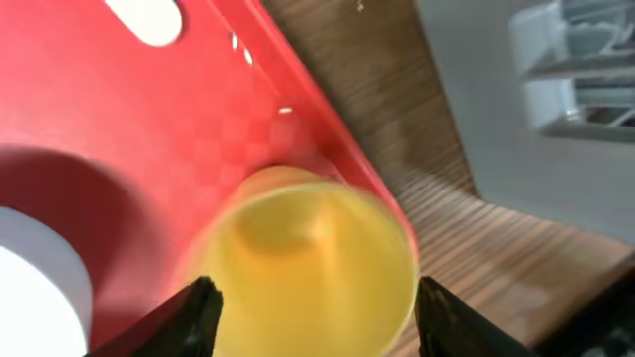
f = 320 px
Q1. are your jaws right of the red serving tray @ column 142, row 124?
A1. Yep.

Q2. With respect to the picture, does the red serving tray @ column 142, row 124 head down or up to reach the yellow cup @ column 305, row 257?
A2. Down.

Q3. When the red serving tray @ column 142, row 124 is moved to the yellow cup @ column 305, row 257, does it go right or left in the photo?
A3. Right.

